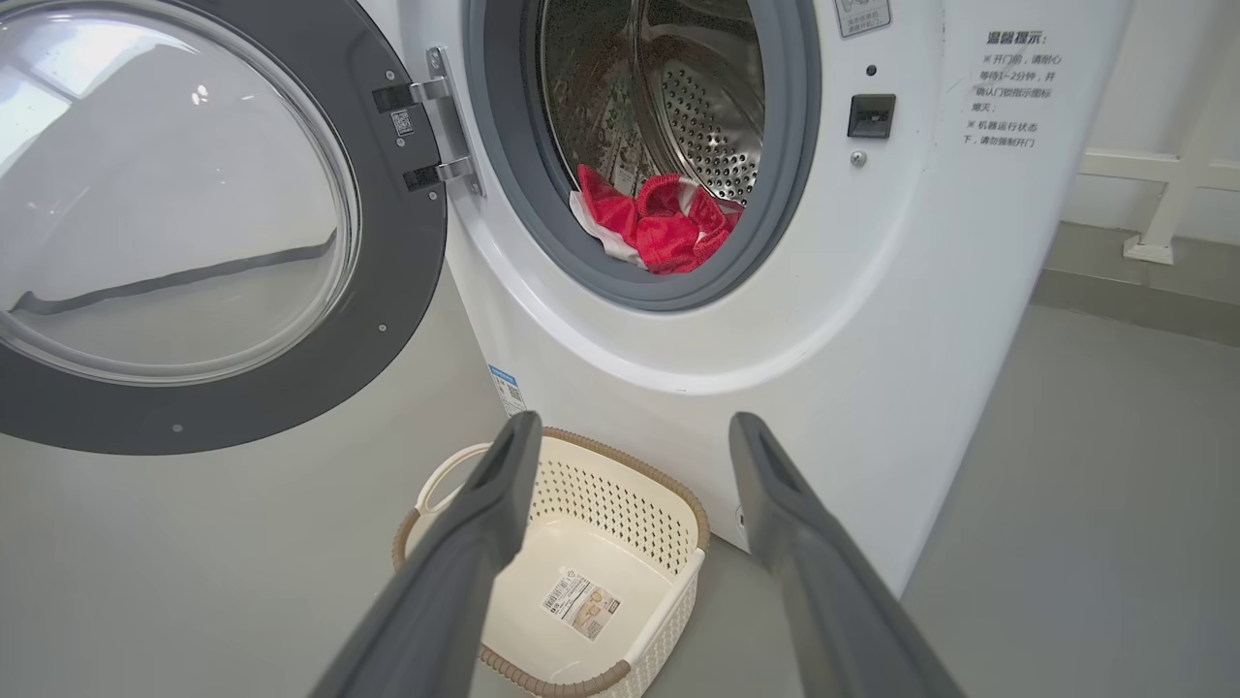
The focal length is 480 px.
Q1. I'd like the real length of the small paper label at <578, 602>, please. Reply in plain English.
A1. Somewhere around 2.8in.

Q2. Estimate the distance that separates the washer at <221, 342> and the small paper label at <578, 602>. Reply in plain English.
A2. ~17.0in

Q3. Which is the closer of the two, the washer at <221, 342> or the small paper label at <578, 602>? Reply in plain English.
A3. That's the washer.

